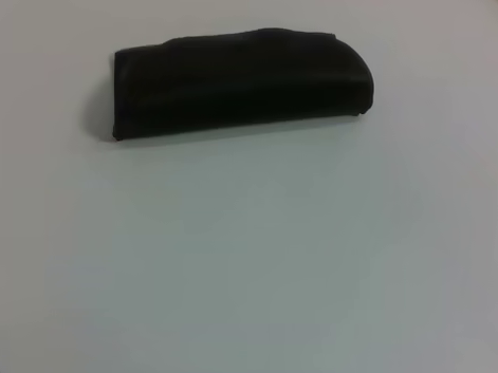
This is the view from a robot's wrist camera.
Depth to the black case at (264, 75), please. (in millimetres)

Somewhere near 419 millimetres.

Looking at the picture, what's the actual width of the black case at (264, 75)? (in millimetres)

Just about 60 millimetres.

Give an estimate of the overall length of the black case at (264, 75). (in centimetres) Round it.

It measures roughly 17 centimetres.

